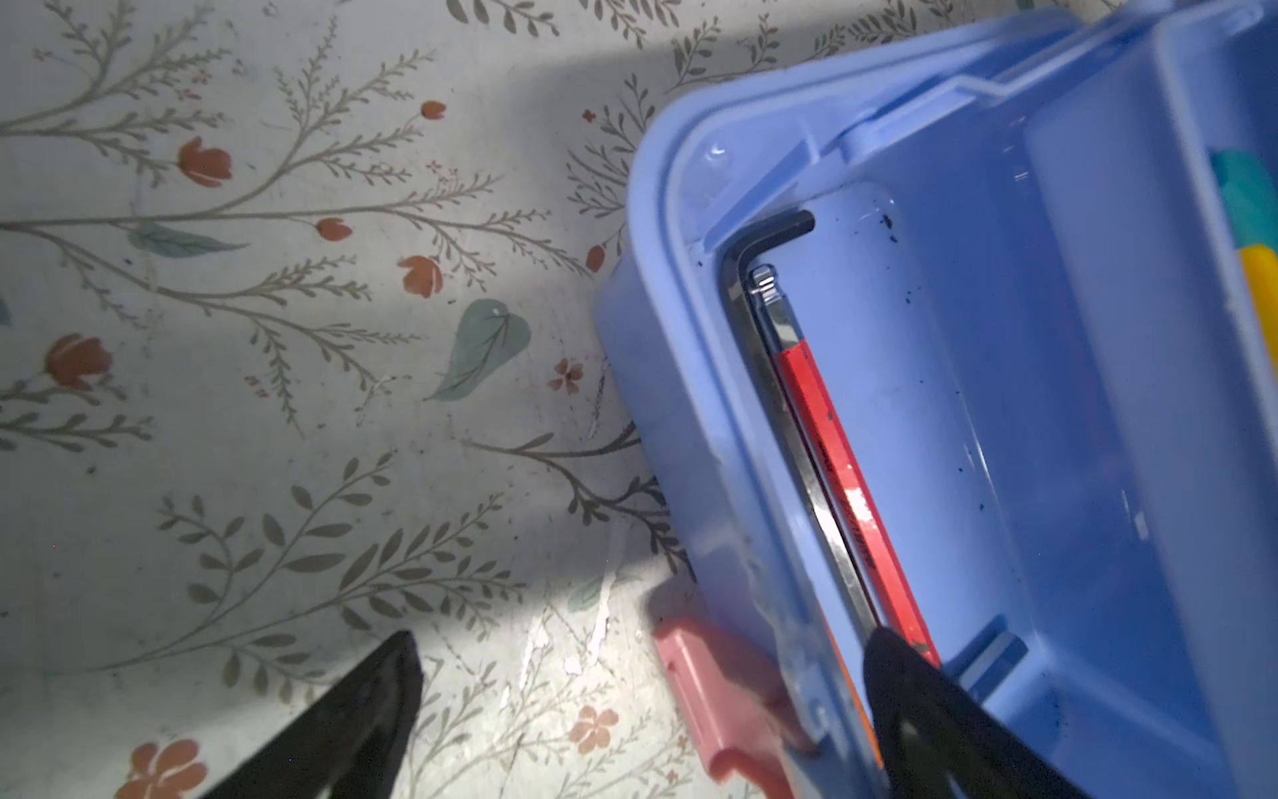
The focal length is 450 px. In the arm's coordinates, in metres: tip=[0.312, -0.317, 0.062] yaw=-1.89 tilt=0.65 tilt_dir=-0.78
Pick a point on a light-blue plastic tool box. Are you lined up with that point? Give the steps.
Light-blue plastic tool box: pixel (1037, 450)
Where the gripper would land if lowered straight down: (585, 591)
Gap right in the picture ≈ 0.177 m
Gap up in the picture ≈ 0.039 m
Picture right, in the arm's axes = (cos(yaw), sin(yaw)) = (cos(-1.89), sin(-1.89)) = (-0.314, -0.949)
Picture up, in the arm's axes = (-sin(yaw), cos(yaw)) = (0.949, -0.314)
Move = gap right * picture right + gap up * picture up = 0.177 * (-0.314, -0.949) + 0.039 * (0.949, -0.314) = (-0.019, -0.180) m
New position = tip + move = (0.312, -0.317) + (-0.019, -0.180) = (0.293, -0.497) m
Distance to move = sqrt((-0.019)^2 + (-0.180)^2) = 0.181 m
Lined up (within 0.02 m)? 0.181 >= 0.02, so no
